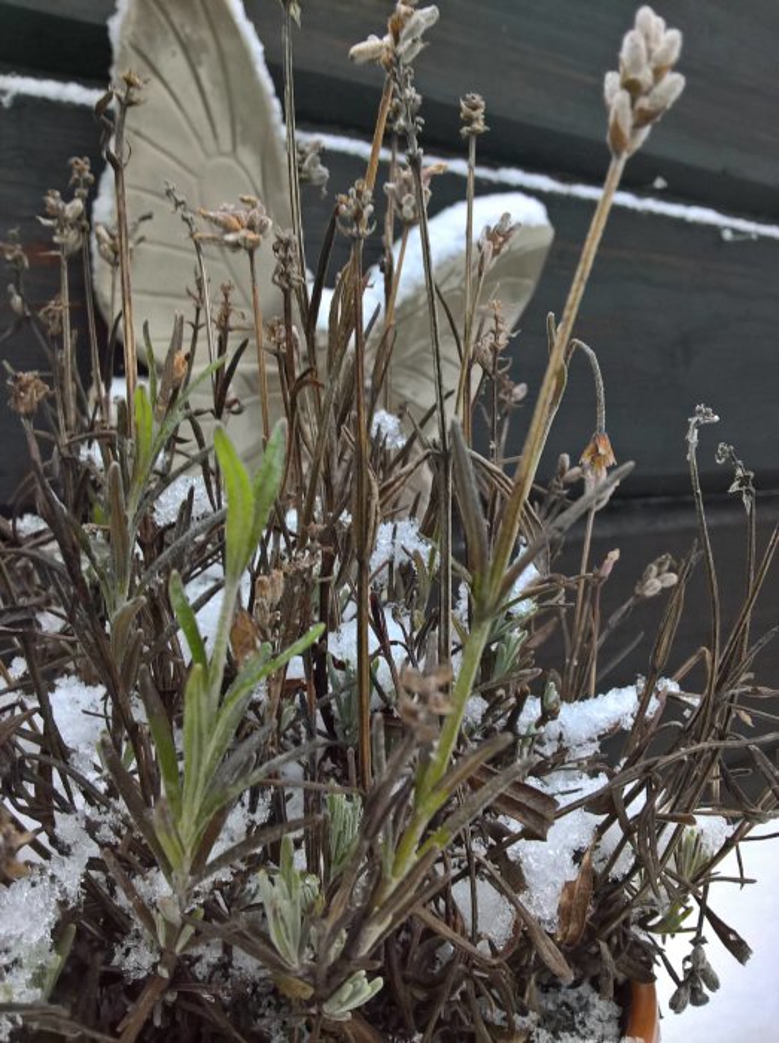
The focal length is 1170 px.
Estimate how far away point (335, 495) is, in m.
0.360
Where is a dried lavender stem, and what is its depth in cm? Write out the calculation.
Location: (361, 529)
Edges: (356, 239), (365, 788)
Span in the image = sqrt((365 - 356)^2 + (788 - 239)^2) = 549 px
Physical span: about 13.1 cm
Distance from the camera = focal length * physical span / span in the image = 1170 * 13.1 / 549 = 27.9 cm
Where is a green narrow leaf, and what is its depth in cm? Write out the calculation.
Location: (246, 692)
Edges: (204, 771), (318, 623)
Span in the image = sqrt((318 - 204)^2 + (771 - 623)^2) = 187 px
Physical span: about 3.9 cm
Distance from the camera = focal length * physical span / span in the image = 1170 * 3.9 / 187 = 24.4 cm
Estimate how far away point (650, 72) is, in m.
0.202
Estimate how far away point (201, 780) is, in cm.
24.9
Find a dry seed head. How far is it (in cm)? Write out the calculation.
Location: (237, 224)
Edges: (195, 233), (271, 221)
Span in the image = sqrt((271 - 195)^2 + (233 - 221)^2) = 77 px
Physical span: about 2.1 cm
Distance from the camera = focal length * physical span / span in the image = 1170 * 2.1 / 77 = 31.9 cm
